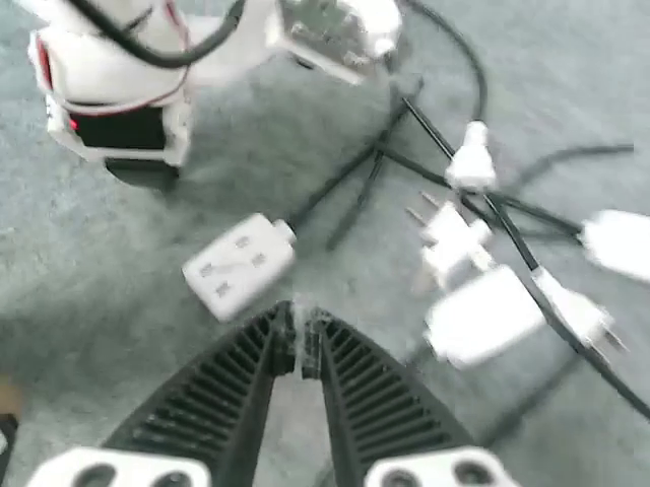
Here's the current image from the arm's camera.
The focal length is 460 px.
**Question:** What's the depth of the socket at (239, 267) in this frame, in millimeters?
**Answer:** 236 mm

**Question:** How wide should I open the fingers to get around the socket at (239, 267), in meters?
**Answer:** 0.03 m

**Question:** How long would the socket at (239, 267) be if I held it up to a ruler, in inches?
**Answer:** 2 in

